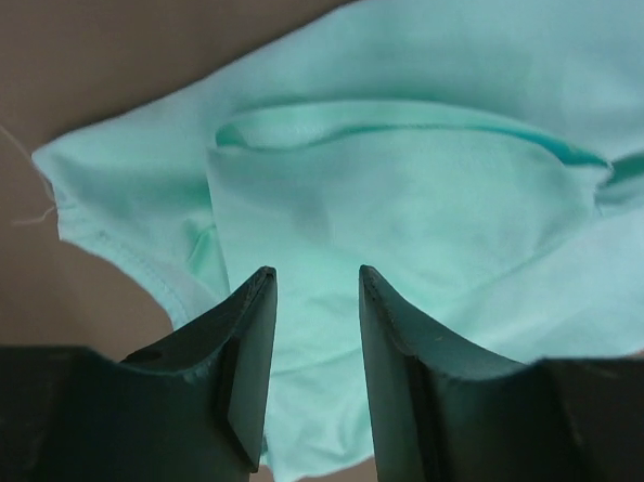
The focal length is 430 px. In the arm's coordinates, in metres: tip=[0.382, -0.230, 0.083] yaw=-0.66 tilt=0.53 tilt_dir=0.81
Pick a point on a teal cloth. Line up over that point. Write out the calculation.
Teal cloth: pixel (449, 134)
Going straight down, the gripper lands at: (311, 227)
Gap right in the picture ≈ 0.060 m
Gap up in the picture ≈ 0.042 m
Picture right, in the arm's axes = (cos(yaw), sin(yaw)) = (cos(-0.66), sin(-0.66)) = (0.790, -0.613)
Picture up, in the arm's axes = (-sin(yaw), cos(yaw)) = (0.613, 0.790)
Move = gap right × picture right + gap up × picture up = 0.060 × (0.790, -0.613) + 0.042 × (0.613, 0.790) = (0.073, -0.004) m
Goal = tip + move = (0.382, -0.230) + (0.073, -0.004) = (0.455, -0.234) m
Length of the move = √(0.073² + (-0.004)²) = 0.073 m
Lined up before the move (within 0.02 m)? 0.073 ≥ 0.02, so no
